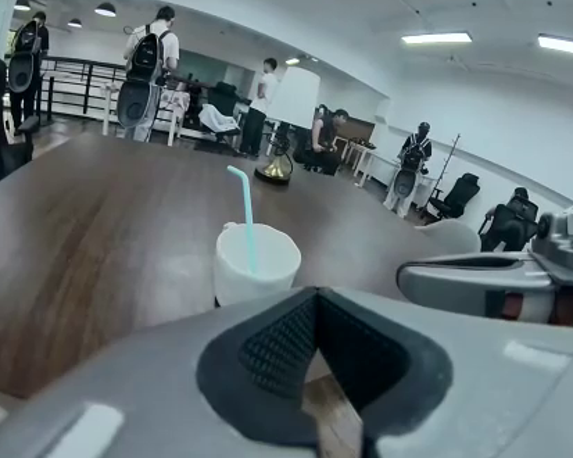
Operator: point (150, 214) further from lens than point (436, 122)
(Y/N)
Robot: N
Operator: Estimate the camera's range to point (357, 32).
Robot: Approximately 274 centimeters
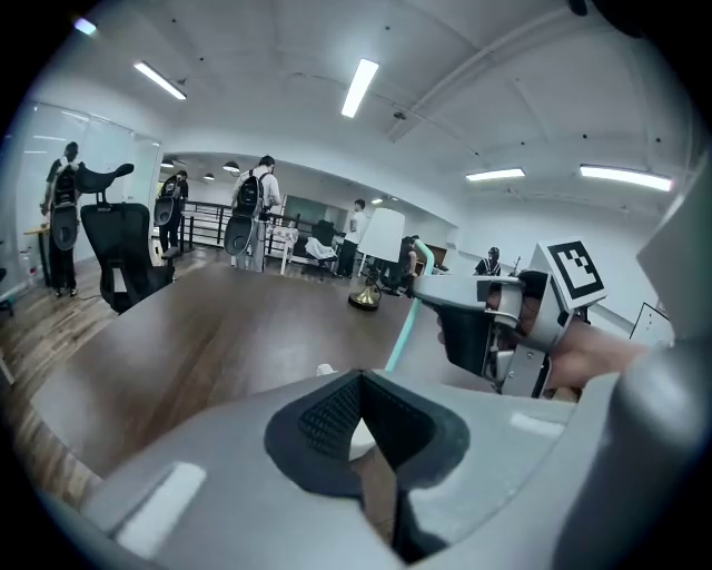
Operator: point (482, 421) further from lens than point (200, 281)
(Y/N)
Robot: N
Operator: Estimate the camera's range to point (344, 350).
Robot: Approximately 38 centimeters
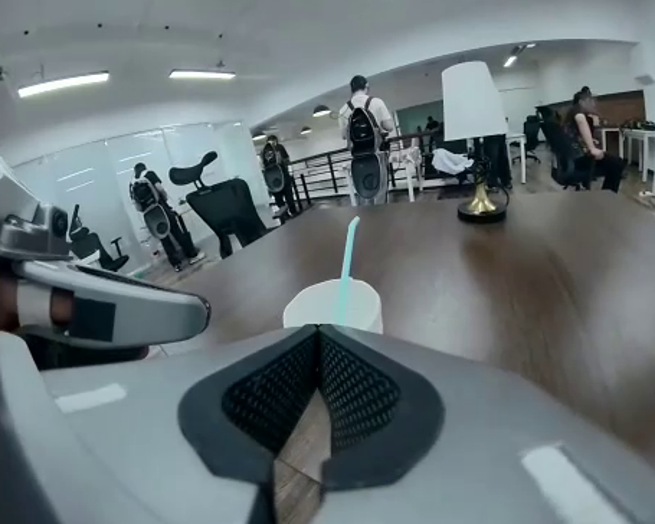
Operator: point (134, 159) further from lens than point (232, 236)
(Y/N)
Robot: Y
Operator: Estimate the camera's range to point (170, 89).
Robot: Approximately 285 centimeters
